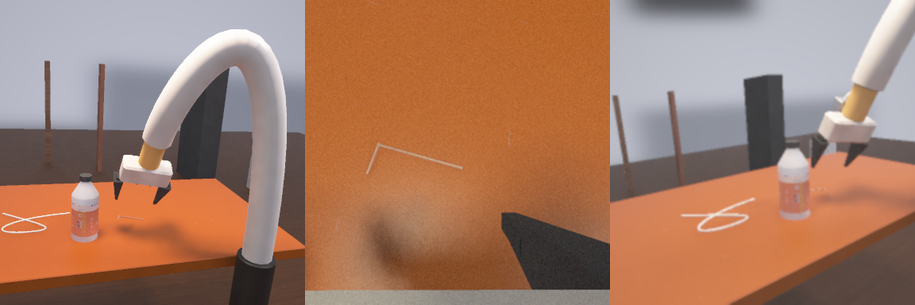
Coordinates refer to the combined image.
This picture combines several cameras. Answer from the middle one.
Input: how far from the hex key at (409, 154) are the gripper tips right now
Report lengths in centimeters. Use a full sentence.
Output: The Euclidean distance from the gripper fingertips to the hex key at (409, 154) is 9.2 centimeters.
